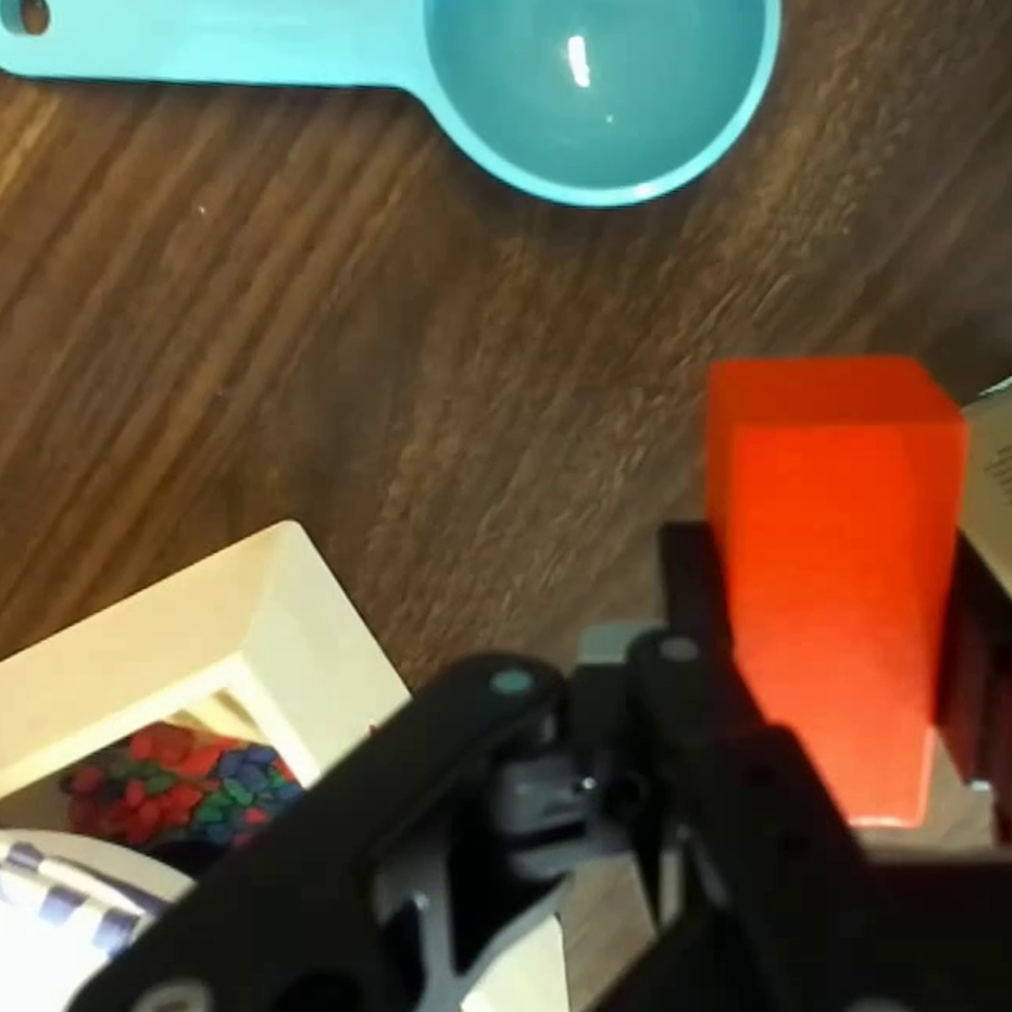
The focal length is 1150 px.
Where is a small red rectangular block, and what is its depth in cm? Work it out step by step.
Pixel: (833, 431)
Edge pixels: (727, 586), (947, 593)
Apparent span = √((947 − 727)² + (593 − 586)²) = 220 px
Real span ≈ 2.8 cm
Distance = focal length × real span ÷ apparent span = 1150 × 2.8 ÷ 220 = 14.6 cm
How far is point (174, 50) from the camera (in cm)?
19.8
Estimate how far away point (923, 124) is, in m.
0.233
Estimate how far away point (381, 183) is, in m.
0.226
